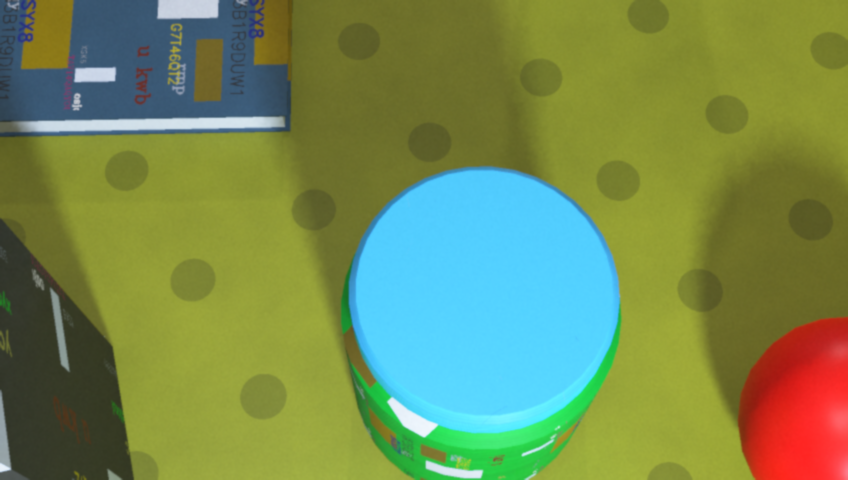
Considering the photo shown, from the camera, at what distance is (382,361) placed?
0.34 metres

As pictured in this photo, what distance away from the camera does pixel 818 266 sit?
463mm

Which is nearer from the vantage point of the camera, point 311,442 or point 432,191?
point 432,191

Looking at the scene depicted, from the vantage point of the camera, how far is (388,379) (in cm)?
33.8

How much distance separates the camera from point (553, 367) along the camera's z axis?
0.34 m

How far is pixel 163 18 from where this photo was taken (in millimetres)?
481

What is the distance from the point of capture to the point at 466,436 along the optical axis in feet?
1.15

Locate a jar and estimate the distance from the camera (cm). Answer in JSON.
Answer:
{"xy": [479, 324], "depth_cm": 34.2}

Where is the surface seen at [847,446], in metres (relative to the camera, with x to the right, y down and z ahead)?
(0.127, 0.062, 0.378)

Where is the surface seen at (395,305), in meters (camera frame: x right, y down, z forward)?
(-0.008, 0.018, 0.344)

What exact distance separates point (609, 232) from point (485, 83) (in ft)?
0.25

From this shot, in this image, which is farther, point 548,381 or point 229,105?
point 229,105

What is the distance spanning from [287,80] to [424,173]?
0.204 ft

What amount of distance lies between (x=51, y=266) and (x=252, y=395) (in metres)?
0.09

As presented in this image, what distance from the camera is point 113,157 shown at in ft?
1.56

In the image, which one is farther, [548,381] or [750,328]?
[750,328]

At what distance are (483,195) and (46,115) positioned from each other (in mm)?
195

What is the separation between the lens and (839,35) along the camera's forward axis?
0.50 meters
